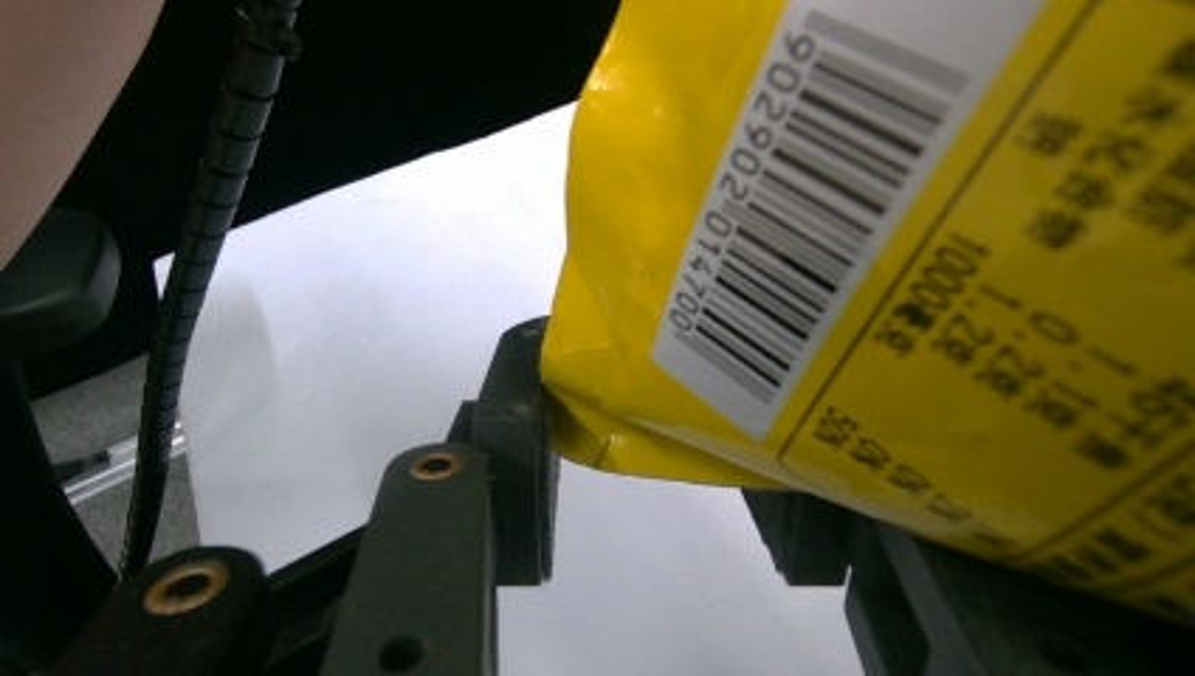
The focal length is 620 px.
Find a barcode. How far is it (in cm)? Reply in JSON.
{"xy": [852, 105], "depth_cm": 4.7}
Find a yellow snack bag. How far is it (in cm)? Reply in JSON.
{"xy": [872, 314], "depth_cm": 5.1}
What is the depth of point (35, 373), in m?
1.013
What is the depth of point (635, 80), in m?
0.064
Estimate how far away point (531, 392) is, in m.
0.085
